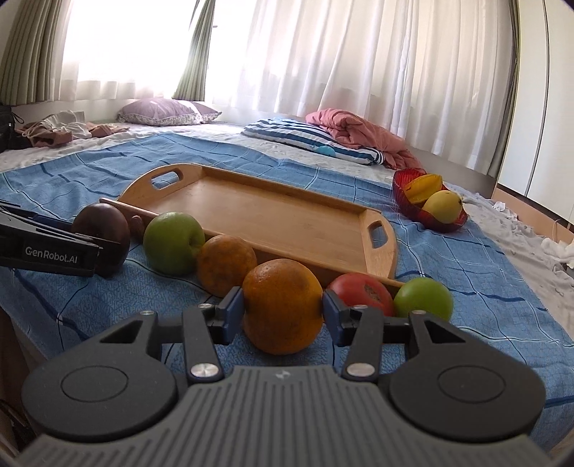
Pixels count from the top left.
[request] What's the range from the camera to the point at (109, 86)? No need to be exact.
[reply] 107cm.
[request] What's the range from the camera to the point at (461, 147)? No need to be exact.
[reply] 149cm.
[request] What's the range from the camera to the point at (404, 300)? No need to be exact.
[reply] 20cm.
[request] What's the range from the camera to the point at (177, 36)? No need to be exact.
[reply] 145cm.
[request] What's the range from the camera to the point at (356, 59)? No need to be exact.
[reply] 148cm.
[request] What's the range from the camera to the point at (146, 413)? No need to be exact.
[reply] 4cm.
